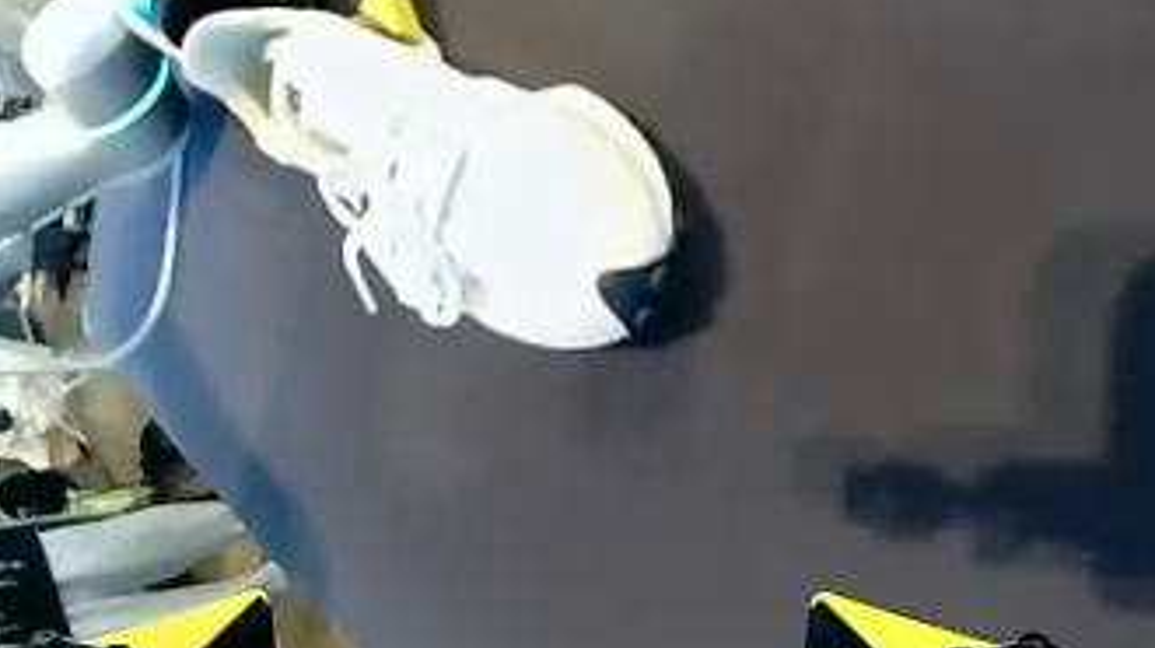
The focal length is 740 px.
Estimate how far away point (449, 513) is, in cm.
39.4
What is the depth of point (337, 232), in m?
0.455
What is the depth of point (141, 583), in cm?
166.4
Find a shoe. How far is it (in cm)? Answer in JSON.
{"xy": [512, 211], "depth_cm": 26.6}
